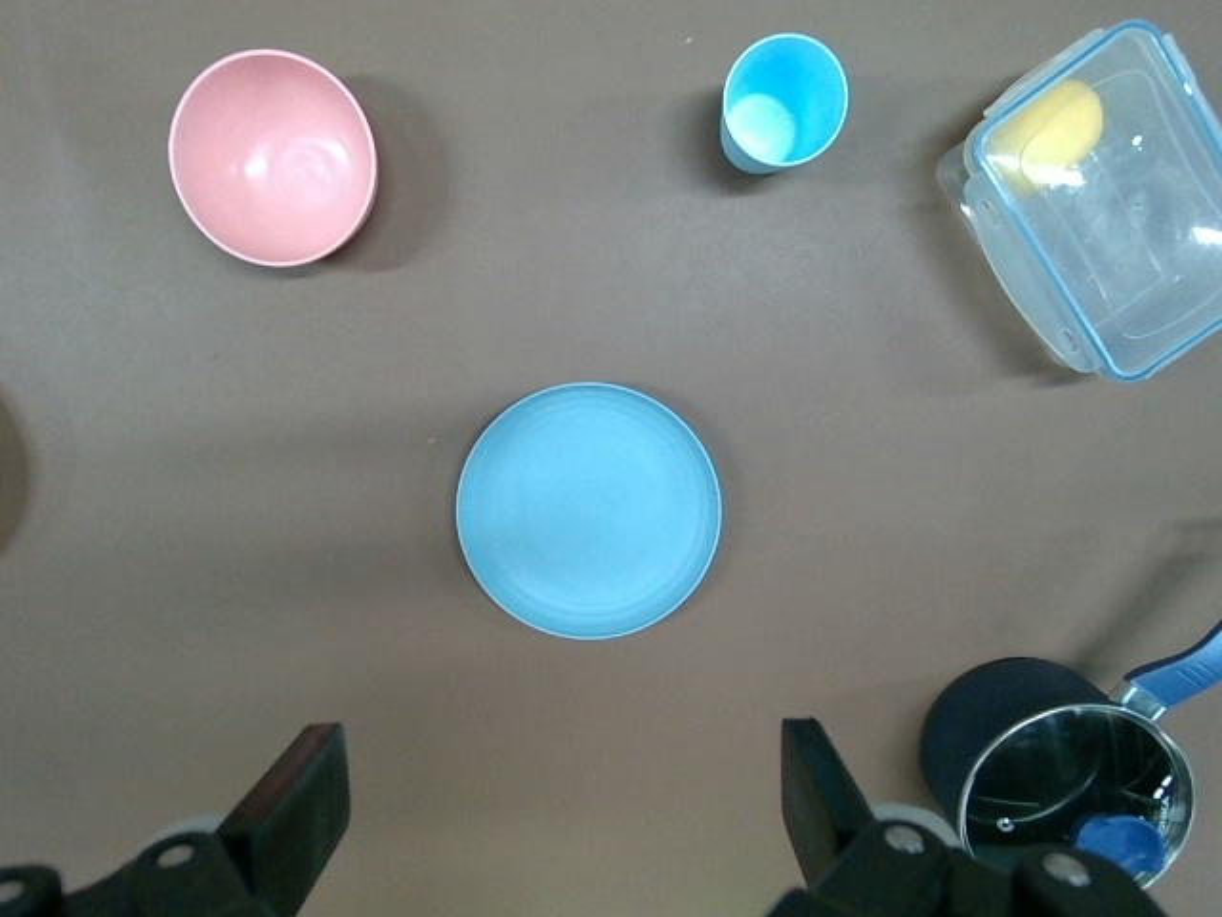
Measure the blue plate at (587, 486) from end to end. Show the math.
Physical size ≈ 20.2 cm
Edge pixels: (473, 453), (705, 569)
Size in the image = √((705 − 473)² + (569 − 453)²) = 259 px
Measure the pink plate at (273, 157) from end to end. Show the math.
Physical size ≈ 13.5 cm
Edge pixels: (182, 203), (361, 113)
Size in the image = √((361 − 182)² + (203 − 113)²) = 200 px
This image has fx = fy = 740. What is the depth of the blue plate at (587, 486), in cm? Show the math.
Distance from the camera = focal length × physical size / size in the image = 740 × 20.2 / 259 = 57.7 cm
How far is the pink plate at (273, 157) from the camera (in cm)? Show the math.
Distance from the camera = focal length × physical size / size in the image = 740 × 13.5 / 200 = 50.0 cm
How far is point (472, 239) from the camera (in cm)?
55.1
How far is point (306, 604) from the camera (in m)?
0.599
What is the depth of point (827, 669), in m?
0.611
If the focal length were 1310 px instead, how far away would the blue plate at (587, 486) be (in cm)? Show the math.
Distance from the camera = focal length × physical size / size in the image = 1310 × 20.2 / 259 = 102.2 cm
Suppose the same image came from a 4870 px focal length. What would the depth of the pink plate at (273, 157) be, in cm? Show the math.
Distance from the camera = focal length × physical size / size in the image = 4870 × 13.5 / 200 = 328.7 cm
